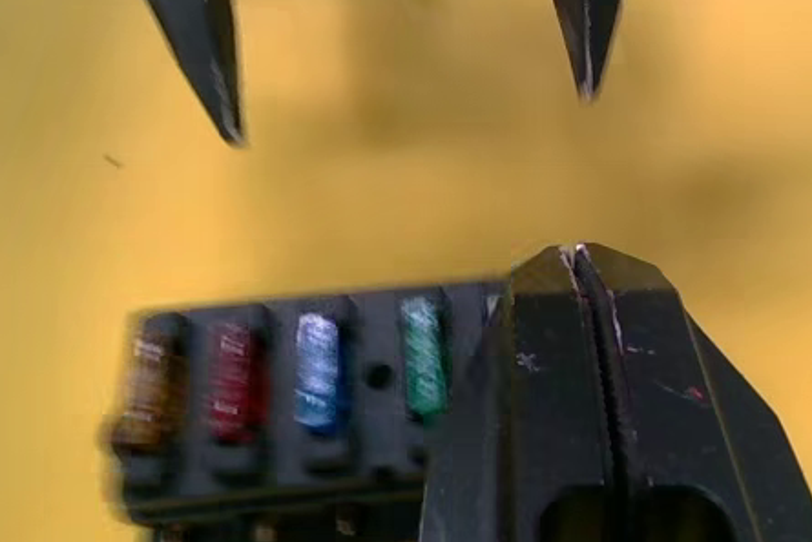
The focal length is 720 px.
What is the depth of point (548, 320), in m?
0.072
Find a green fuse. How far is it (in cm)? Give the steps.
Location: (427, 365)
Opposite edges: (422, 297), (429, 423)
Apparent size = sqrt((429 - 422)^2 + (423 - 297)^2) = 126 px
True size: about 2.3 cm
Depth = focal length * true size / apparent size = 720 * 2.3 / 126 = 13.1 cm
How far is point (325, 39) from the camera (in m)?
0.192
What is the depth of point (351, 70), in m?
0.187
